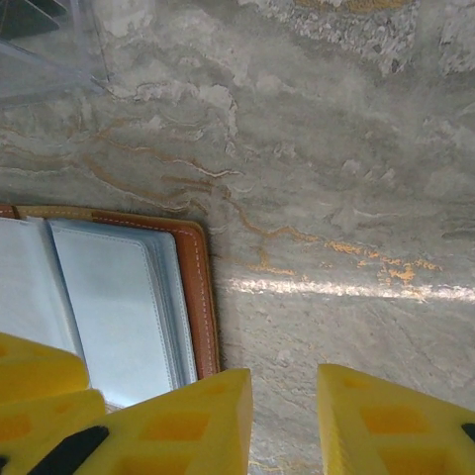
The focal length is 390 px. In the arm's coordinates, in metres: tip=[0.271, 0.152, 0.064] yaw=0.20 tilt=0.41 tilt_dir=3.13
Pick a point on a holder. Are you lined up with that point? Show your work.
Holder: pixel (122, 298)
Going straight down, the gripper lands at: (340, 289)
Offset right in the picture ≈ -0.089 m
Offset up in the picture ≈ -0.013 m
Picture right, in the arm's axes = (cos(yaw), sin(yaw)) = (cos(0.20), sin(0.20)) = (0.980, 0.199)
Picture up, in the arm's axes = (-sin(yaw), cos(yaw)) = (-0.199, 0.980)
Move = offset right × picture right + offset up × picture up = -0.089 × (0.980, 0.199) + (-0.013) × (-0.199, 0.980) = (-0.085, -0.030) m
New position = tip + move = (0.271, 0.152) + (-0.085, -0.030) = (0.186, 0.122) m
Length of the move = √((-0.085)² + (-0.030)²) = 0.090 m
Lined up (within 0.02 m)? 0.090 ≥ 0.02, so no
